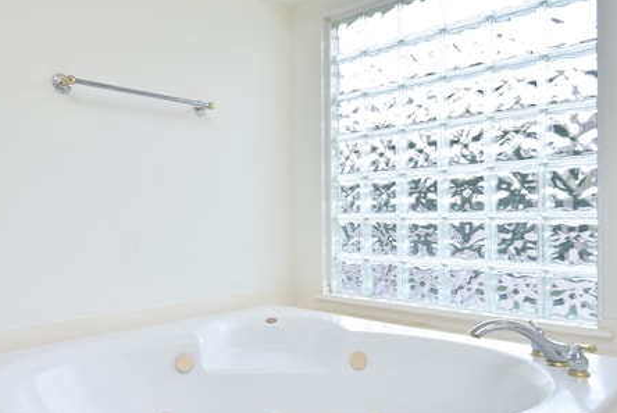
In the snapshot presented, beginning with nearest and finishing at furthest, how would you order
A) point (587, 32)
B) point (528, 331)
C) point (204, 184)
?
point (528, 331) < point (587, 32) < point (204, 184)

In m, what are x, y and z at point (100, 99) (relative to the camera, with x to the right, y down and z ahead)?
(-0.72, -0.37, 1.77)

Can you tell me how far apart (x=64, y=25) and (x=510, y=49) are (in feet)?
4.93

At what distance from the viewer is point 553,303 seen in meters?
1.76

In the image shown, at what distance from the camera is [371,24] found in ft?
7.51

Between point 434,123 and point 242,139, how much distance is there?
805mm

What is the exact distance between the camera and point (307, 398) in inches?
69.1

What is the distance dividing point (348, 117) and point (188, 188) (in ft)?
2.59

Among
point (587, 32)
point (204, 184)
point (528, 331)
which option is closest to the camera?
point (528, 331)

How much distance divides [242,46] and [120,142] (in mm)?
769

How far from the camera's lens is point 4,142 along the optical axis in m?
1.54

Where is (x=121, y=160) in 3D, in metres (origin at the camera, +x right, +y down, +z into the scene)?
(-0.67, -0.16, 1.83)

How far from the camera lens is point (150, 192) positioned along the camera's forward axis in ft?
6.29

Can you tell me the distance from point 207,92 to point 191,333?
0.98 meters

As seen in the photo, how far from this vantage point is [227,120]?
2220 millimetres

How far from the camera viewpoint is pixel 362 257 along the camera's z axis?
7.49 ft

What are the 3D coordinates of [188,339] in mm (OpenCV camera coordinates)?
(-406, 450, 1719)

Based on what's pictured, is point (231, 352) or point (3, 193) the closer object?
point (3, 193)

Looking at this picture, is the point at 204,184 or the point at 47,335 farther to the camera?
the point at 204,184

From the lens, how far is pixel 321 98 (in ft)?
7.94

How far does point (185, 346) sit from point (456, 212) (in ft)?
3.60

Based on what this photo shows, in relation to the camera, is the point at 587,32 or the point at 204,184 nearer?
the point at 587,32

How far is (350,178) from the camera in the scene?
7.64 ft
